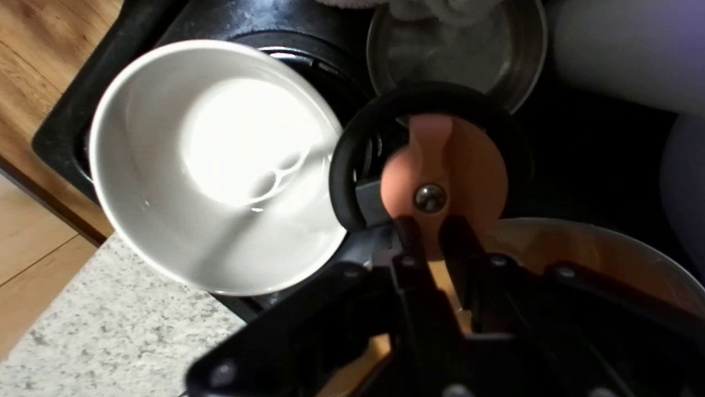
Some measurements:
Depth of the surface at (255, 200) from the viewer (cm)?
31.2cm
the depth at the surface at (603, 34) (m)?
0.202m
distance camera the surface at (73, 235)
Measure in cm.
126.8cm
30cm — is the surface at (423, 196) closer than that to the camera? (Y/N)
Y
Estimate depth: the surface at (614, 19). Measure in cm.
19.5cm
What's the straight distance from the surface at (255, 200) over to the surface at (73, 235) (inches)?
49.5in
